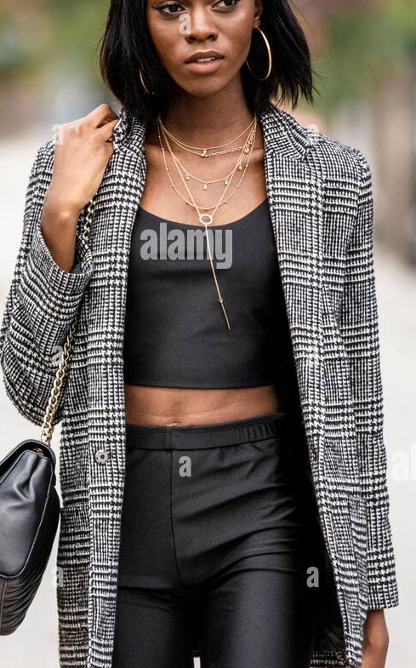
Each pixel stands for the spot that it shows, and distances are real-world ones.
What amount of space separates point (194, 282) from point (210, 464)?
31cm

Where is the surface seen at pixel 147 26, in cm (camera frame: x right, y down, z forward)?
(-10, -53, 317)

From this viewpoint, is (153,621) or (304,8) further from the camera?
(304,8)

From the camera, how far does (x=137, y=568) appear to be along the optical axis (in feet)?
10.2

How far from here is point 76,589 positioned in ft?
10.5

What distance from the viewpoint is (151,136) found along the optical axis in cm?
335

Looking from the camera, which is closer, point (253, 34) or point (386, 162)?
point (253, 34)

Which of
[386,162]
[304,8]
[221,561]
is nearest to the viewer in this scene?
[221,561]

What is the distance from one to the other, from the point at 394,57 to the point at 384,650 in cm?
1812

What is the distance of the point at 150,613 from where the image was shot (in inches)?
122

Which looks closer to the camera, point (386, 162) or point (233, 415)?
point (233, 415)

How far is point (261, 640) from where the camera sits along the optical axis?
305cm

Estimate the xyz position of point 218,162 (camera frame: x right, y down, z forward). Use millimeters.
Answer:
(18, -307, 3300)

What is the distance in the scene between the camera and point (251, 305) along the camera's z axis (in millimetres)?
3153

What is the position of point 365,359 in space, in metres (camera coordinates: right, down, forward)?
(0.28, 0.04, 3.27)

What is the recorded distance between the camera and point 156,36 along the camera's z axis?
3137mm

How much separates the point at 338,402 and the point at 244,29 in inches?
25.9

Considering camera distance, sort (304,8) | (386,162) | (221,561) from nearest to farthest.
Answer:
1. (221,561)
2. (304,8)
3. (386,162)

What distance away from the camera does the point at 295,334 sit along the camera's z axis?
10.2 ft

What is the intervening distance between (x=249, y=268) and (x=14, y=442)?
26.7 ft

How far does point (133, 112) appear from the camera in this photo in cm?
330

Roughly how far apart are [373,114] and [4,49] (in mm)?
26776

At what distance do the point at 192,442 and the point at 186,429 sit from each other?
0.02 m
